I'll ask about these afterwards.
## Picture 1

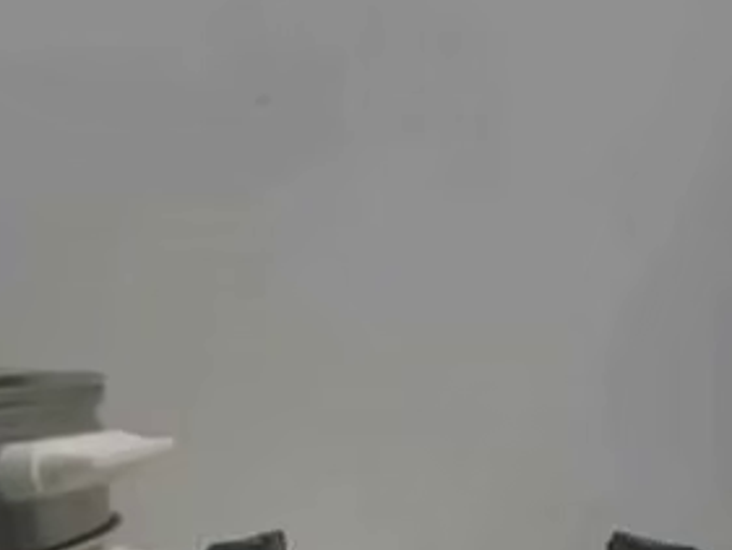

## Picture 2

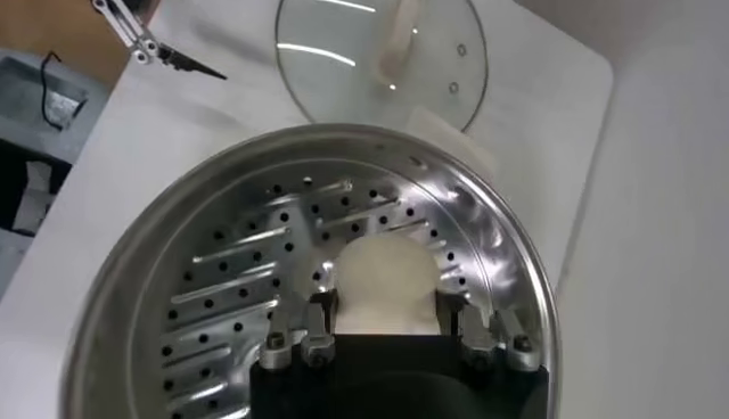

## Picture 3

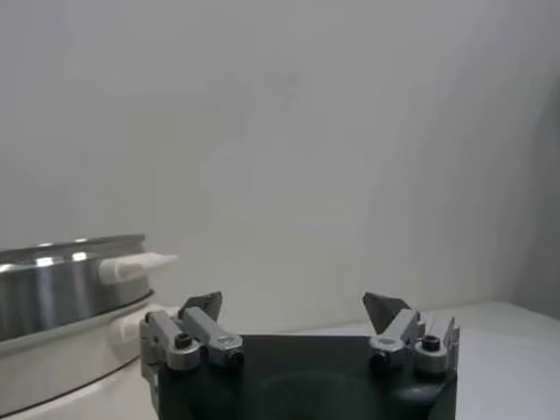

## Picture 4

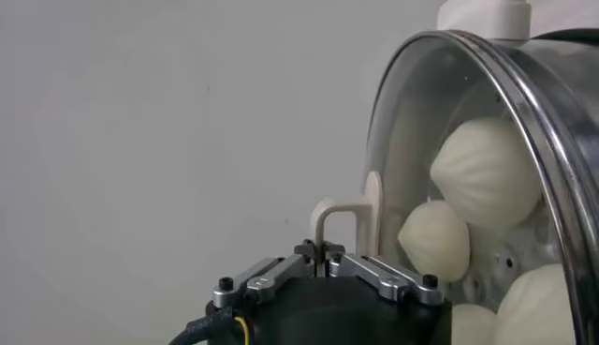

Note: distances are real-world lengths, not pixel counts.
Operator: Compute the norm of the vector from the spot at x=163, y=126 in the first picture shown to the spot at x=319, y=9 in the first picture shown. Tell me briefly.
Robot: Just about 16.4 cm.
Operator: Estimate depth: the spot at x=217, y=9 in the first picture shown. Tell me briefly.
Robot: Close to 75.5 cm.
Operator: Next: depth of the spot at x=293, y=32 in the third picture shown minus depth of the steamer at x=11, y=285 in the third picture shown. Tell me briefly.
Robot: My estimate is 43.4 cm.
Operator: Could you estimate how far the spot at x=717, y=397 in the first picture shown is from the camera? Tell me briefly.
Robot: The depth is 71.1 cm.
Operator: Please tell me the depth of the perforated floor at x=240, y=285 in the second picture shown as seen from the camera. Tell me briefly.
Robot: I'd say 28.3 cm.
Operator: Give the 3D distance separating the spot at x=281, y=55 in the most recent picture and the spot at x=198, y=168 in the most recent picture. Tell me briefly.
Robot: That's roughly 22.8 cm.
